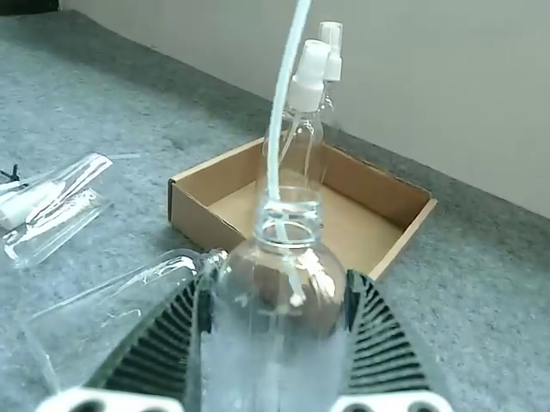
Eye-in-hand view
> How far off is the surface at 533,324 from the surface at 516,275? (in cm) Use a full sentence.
The real-world distance between the surface at 516,275 and the surface at 533,324 is approximately 5.1cm.
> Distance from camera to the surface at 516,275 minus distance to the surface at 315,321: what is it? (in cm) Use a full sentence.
The range offset of the surface at 516,275 beyond the surface at 315,321 is 21.3cm.
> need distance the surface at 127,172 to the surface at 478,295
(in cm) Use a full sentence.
The 3D distance between the surface at 127,172 and the surface at 478,295 comes to 30.7cm.
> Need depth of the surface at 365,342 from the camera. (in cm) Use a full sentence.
The depth of the surface at 365,342 is 9.2cm.
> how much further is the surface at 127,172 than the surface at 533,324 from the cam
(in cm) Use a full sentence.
Relative to the camera, the surface at 127,172 is deeper than the surface at 533,324 by 5.2cm.
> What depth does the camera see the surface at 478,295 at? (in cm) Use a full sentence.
The surface at 478,295 has a depth from the camera of 30.2cm.
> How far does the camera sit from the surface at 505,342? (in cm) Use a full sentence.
The depth of the surface at 505,342 is 27.0cm.
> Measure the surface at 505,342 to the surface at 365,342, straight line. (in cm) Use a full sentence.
The distance separating the surface at 505,342 and the surface at 365,342 is roughly 23.2cm.
